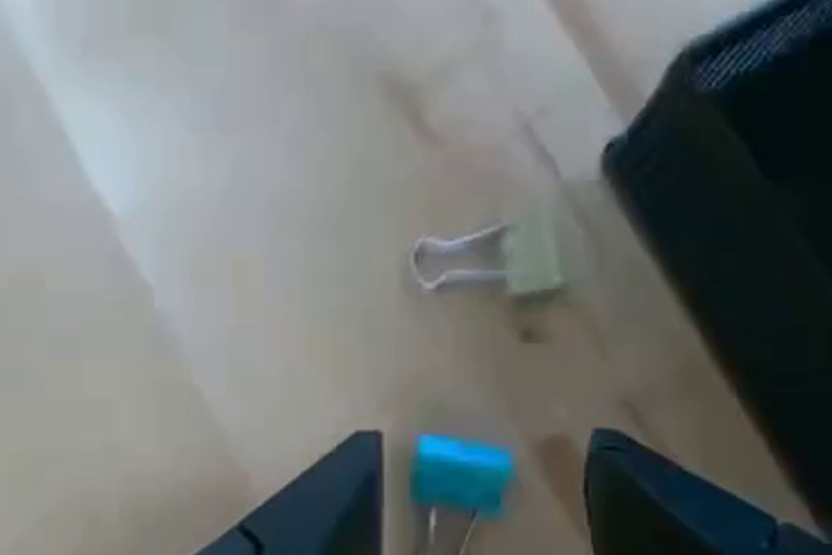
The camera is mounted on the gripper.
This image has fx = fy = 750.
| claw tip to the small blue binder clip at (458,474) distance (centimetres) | 1.2 |
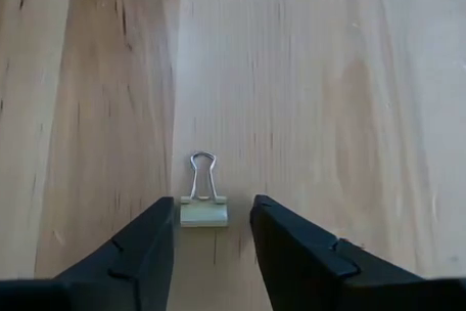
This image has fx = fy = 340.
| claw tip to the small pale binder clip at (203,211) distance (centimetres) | 0.6 |
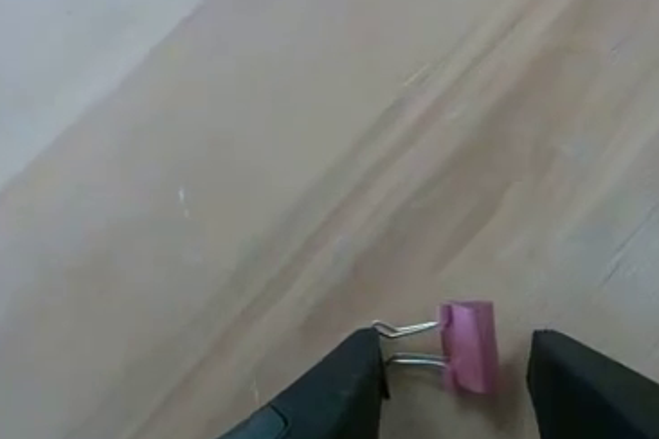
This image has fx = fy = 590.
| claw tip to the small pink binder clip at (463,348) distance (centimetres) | 1.0 |
